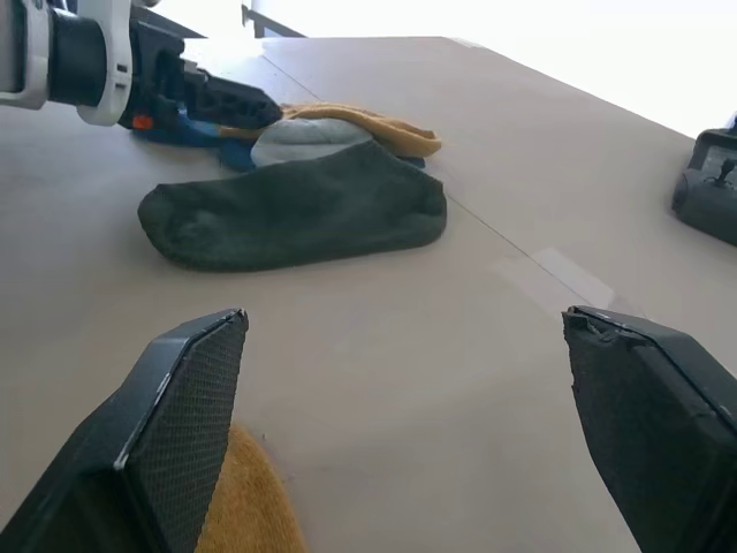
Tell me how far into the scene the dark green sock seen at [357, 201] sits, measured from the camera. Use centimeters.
~27.5 cm
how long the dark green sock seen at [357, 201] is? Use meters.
~0.182 m
